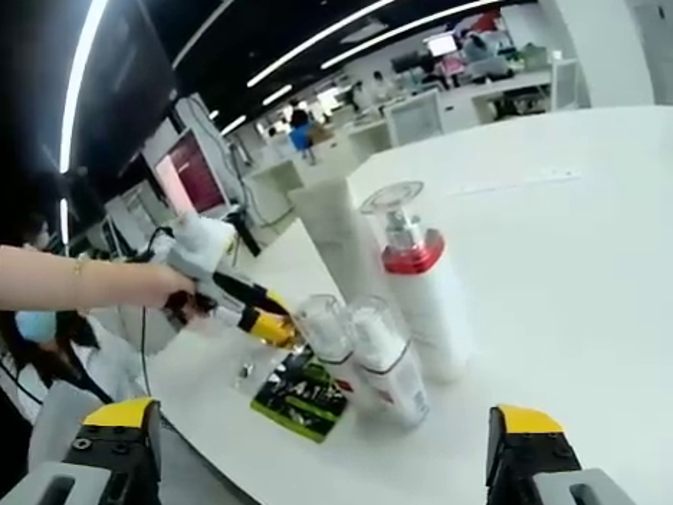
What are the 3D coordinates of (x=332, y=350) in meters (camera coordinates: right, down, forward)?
(-0.002, 0.066, 0.197)

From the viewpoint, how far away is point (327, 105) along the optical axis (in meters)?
4.894

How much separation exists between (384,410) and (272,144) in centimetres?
361.5

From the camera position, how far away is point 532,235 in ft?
1.122

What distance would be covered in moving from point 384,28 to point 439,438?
18.733ft

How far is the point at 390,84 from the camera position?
4.653m

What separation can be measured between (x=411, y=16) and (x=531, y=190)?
17.602ft

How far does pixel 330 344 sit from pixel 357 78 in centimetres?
546.5

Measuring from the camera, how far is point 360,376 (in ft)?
0.668

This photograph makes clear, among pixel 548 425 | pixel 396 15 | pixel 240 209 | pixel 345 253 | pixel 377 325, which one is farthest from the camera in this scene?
pixel 396 15

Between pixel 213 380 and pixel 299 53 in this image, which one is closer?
pixel 213 380

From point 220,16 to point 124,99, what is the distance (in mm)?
3236

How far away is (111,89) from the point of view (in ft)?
1.991

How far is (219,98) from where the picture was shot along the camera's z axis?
4596 millimetres

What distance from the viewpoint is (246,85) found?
458.7cm

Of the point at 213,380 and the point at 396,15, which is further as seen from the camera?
the point at 396,15

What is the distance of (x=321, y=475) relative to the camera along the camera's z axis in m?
0.199

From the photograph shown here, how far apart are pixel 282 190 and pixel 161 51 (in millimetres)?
3342

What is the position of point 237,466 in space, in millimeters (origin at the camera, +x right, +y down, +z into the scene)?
(-92, 208, 231)

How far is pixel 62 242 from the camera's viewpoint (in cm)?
327.3

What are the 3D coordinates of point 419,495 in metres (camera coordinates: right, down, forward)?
(0.062, 0.166, 0.155)

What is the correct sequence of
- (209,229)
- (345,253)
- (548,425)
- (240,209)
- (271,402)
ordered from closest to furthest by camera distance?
1. (548,425)
2. (345,253)
3. (271,402)
4. (209,229)
5. (240,209)

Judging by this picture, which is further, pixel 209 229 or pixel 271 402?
pixel 209 229
